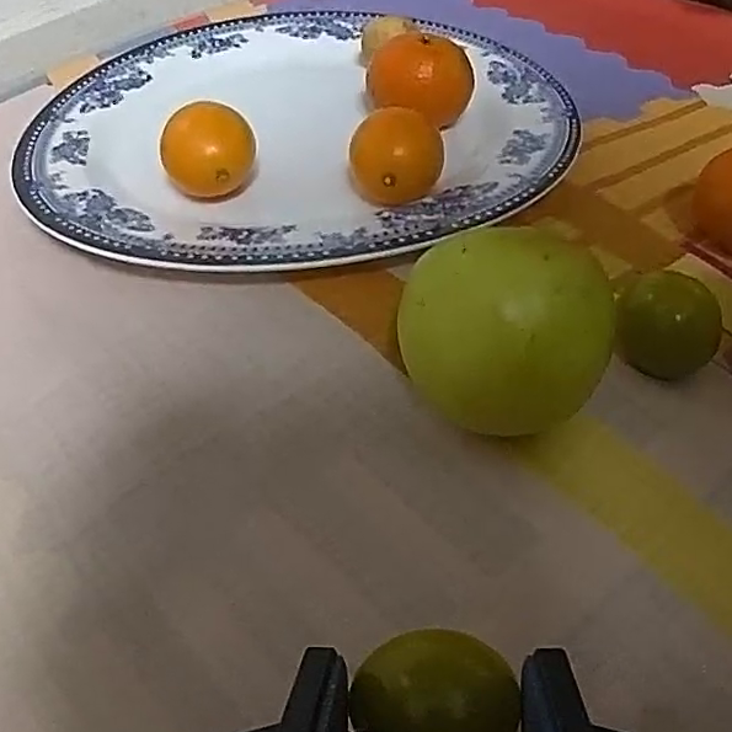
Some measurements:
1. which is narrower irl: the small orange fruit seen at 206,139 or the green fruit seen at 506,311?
The small orange fruit
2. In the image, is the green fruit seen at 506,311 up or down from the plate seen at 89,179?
Down
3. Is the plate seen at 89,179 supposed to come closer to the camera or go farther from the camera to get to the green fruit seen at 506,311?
Closer
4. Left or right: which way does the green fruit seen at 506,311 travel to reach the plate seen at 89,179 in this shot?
Left
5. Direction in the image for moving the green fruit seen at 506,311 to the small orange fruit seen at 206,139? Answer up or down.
Up
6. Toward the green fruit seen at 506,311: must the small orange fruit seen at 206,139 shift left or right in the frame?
Right
